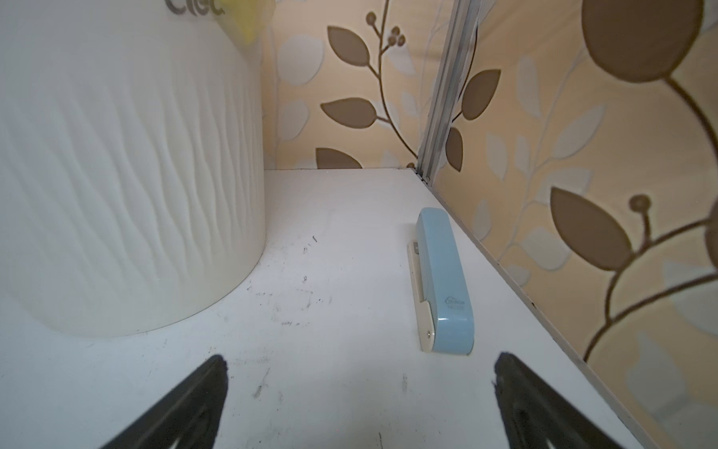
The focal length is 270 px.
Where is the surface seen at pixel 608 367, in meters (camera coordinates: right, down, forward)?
(0.271, 0.146, 0.294)

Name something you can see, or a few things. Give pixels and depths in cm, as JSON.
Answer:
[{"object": "flat pale-blue case", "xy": [446, 283], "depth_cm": 24.9}]

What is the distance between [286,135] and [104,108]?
376mm

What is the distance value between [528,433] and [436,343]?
153 mm

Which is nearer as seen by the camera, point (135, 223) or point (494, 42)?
point (135, 223)

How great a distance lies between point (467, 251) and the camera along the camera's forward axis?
1.225ft

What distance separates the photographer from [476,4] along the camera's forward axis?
0.433 metres

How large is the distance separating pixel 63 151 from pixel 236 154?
97 mm

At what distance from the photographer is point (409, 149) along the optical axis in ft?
1.914

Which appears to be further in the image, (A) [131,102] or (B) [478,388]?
(B) [478,388]

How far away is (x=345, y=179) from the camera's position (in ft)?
1.644

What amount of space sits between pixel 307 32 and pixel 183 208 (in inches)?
14.21

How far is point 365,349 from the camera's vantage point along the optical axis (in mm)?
249

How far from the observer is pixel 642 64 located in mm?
248

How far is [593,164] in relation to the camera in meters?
0.297

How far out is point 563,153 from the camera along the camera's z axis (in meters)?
0.328

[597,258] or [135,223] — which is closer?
[135,223]

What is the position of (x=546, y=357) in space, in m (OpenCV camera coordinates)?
(0.179, 0.119, 0.260)
